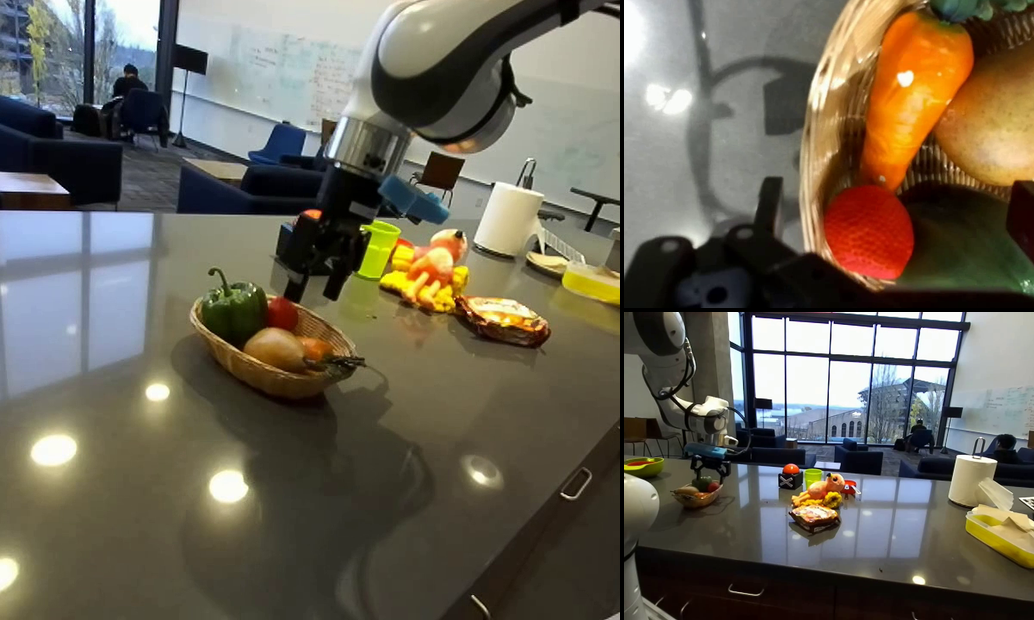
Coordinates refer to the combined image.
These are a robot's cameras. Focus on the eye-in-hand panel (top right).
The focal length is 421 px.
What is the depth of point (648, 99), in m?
0.218
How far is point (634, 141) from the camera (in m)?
0.224
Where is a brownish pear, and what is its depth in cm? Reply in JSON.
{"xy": [1027, 109], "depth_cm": 18.8}
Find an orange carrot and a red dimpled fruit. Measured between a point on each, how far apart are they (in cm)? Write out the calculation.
Orange carrot: at (912, 87), depth ≈ 18.8 cm
Red dimpled fruit: at (870, 230), depth ≈ 19.2 cm
Gap in the image plane ≈ 6.7 cm
Depth gap = 19.2 - 18.8 = 0.4 cm
Total distance = √(gap in the image plane² + depth gap²) = √(6.7² + 0.4²) = 6.7 cm
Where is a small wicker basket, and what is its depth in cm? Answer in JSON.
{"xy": [812, 134], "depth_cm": 17.6}
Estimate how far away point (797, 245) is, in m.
0.268
